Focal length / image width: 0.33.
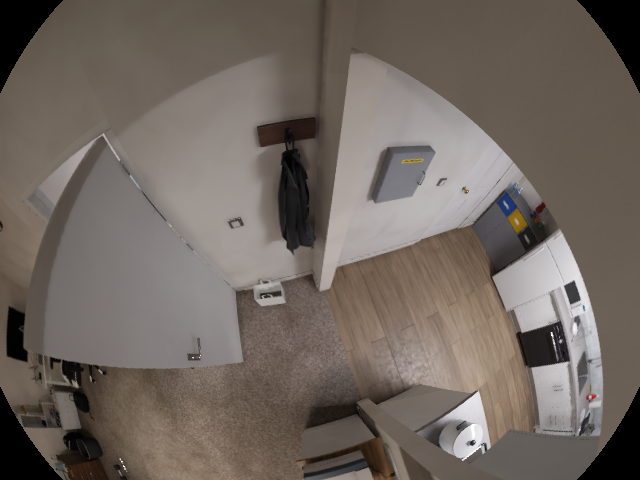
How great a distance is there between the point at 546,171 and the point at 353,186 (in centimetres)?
78.7

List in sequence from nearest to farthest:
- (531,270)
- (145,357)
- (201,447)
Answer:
(145,357)
(201,447)
(531,270)

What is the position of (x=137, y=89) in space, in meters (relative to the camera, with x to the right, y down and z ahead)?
(-0.613, -0.506, 0.389)

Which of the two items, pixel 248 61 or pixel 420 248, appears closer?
pixel 248 61

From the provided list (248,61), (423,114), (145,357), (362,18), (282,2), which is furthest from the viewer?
(423,114)

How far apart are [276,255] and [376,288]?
47.11 inches

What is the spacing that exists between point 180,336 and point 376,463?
1552 mm

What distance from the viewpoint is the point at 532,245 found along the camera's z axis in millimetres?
1711

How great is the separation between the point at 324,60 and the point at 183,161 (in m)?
0.68

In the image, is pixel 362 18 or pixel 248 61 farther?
pixel 248 61

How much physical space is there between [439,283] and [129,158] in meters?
2.98

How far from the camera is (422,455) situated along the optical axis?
49.9cm

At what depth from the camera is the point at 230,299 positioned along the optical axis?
1.93m

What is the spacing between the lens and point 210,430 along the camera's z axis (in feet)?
4.46

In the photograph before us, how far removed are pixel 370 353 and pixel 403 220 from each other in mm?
1365

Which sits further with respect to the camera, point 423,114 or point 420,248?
point 420,248

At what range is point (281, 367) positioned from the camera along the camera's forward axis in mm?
1807

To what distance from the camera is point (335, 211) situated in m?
1.01

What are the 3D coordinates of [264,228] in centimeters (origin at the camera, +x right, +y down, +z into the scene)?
(-36.0, -7.5, 134.3)

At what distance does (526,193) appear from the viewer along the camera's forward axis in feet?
6.27

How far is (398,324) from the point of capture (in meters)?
2.06

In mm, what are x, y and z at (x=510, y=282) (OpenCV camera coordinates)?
(2523, 563, 1966)

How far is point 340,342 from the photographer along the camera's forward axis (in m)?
1.96
